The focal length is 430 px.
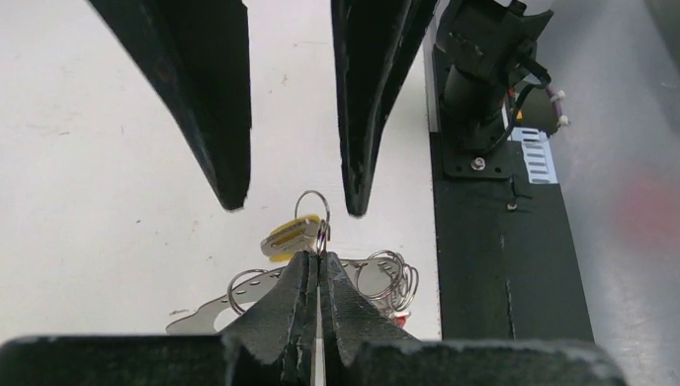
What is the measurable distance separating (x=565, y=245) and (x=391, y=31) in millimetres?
382

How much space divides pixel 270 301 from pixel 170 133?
0.43 metres

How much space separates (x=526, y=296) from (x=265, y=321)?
35.7cm

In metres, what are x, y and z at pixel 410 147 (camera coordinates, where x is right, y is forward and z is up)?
(0.076, 0.468, 0.048)

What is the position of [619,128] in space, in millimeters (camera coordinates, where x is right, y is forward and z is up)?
(309, 485, 71)

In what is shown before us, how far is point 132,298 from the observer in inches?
14.96

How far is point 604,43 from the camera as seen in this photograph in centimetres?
55.4

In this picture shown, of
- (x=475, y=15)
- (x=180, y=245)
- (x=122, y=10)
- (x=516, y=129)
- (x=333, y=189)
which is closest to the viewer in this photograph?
(x=122, y=10)

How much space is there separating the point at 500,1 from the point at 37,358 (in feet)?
1.33

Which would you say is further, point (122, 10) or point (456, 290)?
point (456, 290)

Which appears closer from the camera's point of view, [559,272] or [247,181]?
[247,181]

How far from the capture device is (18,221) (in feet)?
1.38

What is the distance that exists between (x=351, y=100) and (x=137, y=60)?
55mm

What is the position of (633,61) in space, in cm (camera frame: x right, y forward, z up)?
(35.7, 53.7, 15.9)

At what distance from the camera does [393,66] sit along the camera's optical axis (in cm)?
10.7

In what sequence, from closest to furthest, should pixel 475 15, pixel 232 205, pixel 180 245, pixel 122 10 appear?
1. pixel 122 10
2. pixel 232 205
3. pixel 475 15
4. pixel 180 245

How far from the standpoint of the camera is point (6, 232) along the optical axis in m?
0.41

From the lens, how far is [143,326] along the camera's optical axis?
1.205 feet

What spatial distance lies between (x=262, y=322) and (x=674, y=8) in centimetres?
73.0

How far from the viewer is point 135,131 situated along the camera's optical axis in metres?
0.48

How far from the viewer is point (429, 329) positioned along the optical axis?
14.57 inches

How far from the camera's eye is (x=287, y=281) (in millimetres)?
110

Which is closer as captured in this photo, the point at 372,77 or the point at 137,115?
the point at 372,77
